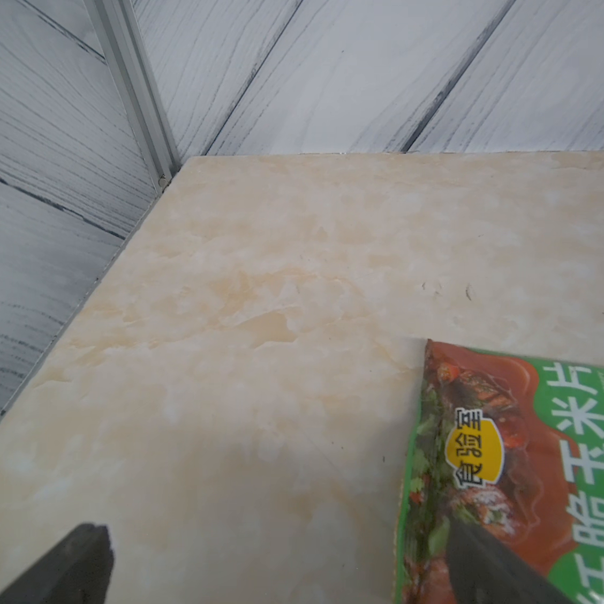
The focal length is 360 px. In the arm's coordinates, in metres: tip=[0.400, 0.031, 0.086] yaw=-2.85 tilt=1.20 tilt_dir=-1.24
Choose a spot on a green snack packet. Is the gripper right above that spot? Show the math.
Green snack packet: at (575, 489)
Spot straight below the gripper: (284, 579)
Gap right in the picture ≈ 0.105 m
Gap up in the picture ≈ 0.017 m
Picture right, in the arm's axes = (cos(yaw), sin(yaw)) = (cos(-2.85), sin(-2.85)) = (-0.958, -0.287)
Picture up, in the arm's axes = (-sin(yaw), cos(yaw)) = (0.287, -0.958)
Move = gap right × picture right + gap up × picture up = 0.105 × (-0.958, -0.287) + 0.017 × (0.287, -0.958) = (-0.096, -0.046) m
New position = tip + move = (0.400, 0.031) + (-0.096, -0.046) = (0.304, -0.015) m
Distance to move = √((-0.096)² + (-0.046)²) = 0.106 m
Lined up (within 0.02 m)? 0.106 ≥ 0.02, so no
